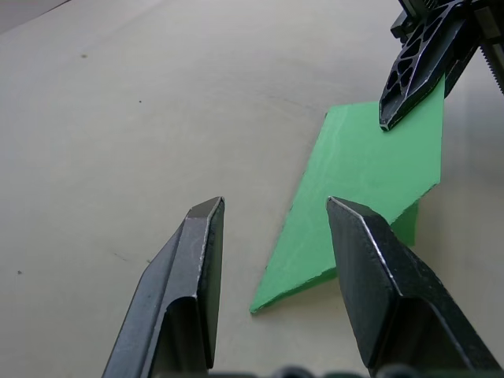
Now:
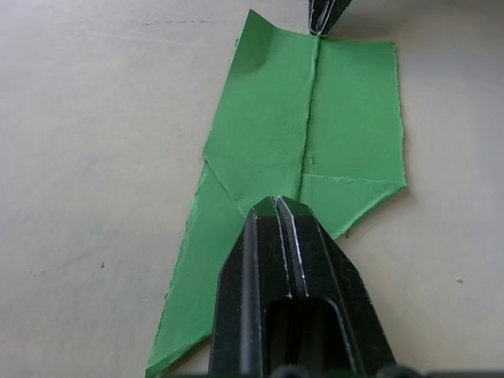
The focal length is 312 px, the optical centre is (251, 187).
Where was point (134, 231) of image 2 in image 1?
[244, 224]
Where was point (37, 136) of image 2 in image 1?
[190, 145]
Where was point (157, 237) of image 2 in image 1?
[257, 232]
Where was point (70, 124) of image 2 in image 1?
[212, 145]
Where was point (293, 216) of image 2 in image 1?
on the gripper
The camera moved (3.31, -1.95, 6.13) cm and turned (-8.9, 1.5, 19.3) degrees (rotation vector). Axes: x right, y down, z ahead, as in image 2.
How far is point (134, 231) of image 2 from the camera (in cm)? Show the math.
Match in image 1: (244, 224)
Lens distortion: small
With the camera's turn undone = (244, 224) rotated by (8.9, -1.5, -19.3) degrees = (241, 178)
Parallax in x = 241 − 134 = 107 px
Pixels from centre = 241 − 251 = -10 px
Depth = (focal length × move right − pixels from centre × move ahead) / parallax = (312 × 3.31 − (-10) × 6.13) / 107 = (1032.72 − (-61.3)) / 107 = 1094.02 / 107 = 10.2 cm
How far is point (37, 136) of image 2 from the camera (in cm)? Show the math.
Match in image 1: (190, 145)
Lens distortion: small
With the camera's turn undone = (190, 145) rotated by (8.9, -1.5, -19.3) degrees = (161, 120)
Parallax in x = 161 − 37 = 124 px
Pixels from centre = 161 − 251 = -90 px
Depth = (focal length × move right − pixels from centre × move ahead) / parallax = (312 × 3.31 − (-90) × 6.13) / 124 = (1032.72 − (-551.7)) / 124 = 1584.42 / 124 = 12.8 cm
